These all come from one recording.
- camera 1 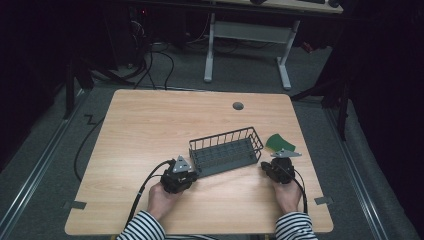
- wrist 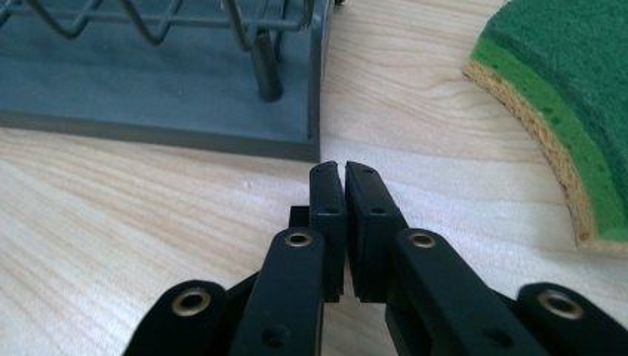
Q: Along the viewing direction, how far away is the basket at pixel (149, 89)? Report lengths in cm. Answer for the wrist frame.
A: 12.2 cm
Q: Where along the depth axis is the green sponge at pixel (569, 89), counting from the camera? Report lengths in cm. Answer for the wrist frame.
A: 10.4 cm
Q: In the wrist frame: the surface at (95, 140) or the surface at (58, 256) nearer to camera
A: The surface at (58, 256)
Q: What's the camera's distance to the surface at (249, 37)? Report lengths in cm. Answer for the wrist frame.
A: 8.9 cm
